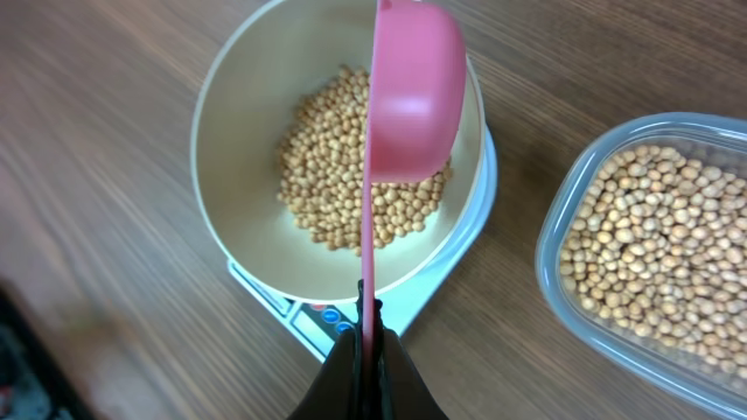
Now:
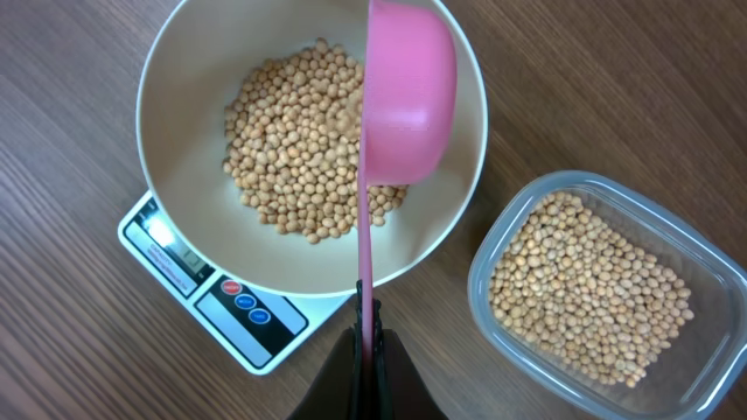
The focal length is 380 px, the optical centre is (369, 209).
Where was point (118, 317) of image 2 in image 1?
[240, 340]
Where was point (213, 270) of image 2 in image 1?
hidden
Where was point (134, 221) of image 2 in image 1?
hidden
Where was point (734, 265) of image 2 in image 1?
out of view
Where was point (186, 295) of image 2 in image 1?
[283, 314]
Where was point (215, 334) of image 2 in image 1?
[311, 349]
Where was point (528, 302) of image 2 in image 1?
[630, 287]
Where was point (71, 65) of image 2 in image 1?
[187, 142]
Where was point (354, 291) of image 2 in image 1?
[390, 289]
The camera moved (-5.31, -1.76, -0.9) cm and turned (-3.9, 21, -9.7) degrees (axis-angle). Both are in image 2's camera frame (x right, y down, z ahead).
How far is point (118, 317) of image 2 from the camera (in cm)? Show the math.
Match in image 1: (240, 340)
Lens distortion: small
Without the rotation = (240, 340) rotated by (3.9, -21, 9.7) degrees = (34, 297)
Parallax in x = 34 − 118 = -84 px
Pixels from centre = 34 − 369 = -335 px
Depth = (focal length × move right − pixels from centre × move ahead) / parallax = (380 × (-5.31) − (-335) × (-0.9)) / (-84) = (-2017.8 − 301.5) / (-84) = -2319.3 / (-84) = 27.6 cm
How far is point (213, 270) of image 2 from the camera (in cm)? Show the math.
Match in image 1: hidden, so can't triangulate
Estimated depth ≈ 26.5 cm
